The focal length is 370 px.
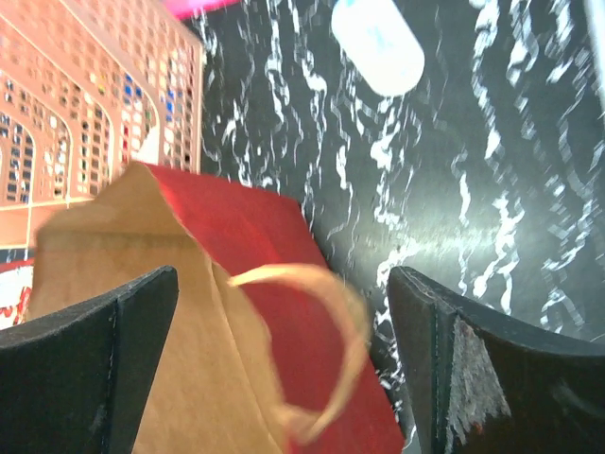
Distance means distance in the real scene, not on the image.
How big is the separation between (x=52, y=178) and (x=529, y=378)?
2.269ft

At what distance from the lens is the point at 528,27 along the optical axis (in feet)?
1.370

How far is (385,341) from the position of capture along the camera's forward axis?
432mm

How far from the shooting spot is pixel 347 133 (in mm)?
481

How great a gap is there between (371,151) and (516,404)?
42.2 cm

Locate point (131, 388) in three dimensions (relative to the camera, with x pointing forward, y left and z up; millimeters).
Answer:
(110, 51, -47)

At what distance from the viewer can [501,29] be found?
0.428 m

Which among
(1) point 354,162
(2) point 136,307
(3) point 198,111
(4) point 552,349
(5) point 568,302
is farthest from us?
(3) point 198,111

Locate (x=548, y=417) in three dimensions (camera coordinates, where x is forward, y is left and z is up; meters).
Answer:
(0.060, -0.040, -0.031)

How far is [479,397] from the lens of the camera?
80 millimetres

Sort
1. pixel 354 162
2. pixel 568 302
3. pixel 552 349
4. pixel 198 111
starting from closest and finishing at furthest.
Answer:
pixel 552 349 → pixel 568 302 → pixel 354 162 → pixel 198 111

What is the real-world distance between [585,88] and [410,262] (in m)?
0.260

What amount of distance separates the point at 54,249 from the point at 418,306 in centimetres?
28.9

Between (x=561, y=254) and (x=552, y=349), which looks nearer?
(x=552, y=349)

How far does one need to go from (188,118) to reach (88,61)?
14.2 cm

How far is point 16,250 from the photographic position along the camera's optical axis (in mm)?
652

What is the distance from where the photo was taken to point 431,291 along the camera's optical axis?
0.377 ft

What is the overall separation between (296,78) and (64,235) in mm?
361

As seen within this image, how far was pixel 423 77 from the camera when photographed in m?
0.454

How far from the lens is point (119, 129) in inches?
20.52

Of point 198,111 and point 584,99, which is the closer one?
point 584,99

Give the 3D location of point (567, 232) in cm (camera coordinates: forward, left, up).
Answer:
(38.1, -27.4, -0.2)

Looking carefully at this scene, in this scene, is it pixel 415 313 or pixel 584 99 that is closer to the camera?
pixel 415 313
